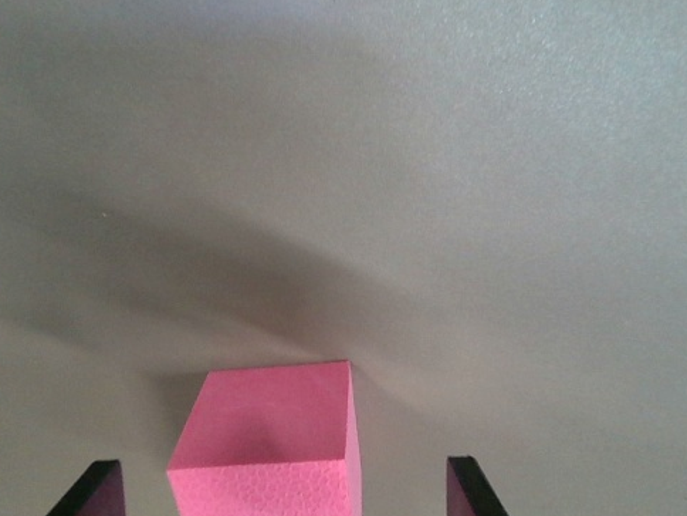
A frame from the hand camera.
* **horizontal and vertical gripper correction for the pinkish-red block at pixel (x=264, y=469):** left: 8 millimeters, down: 6 millimeters
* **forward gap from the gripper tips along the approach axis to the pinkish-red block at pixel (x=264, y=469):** 11 millimeters
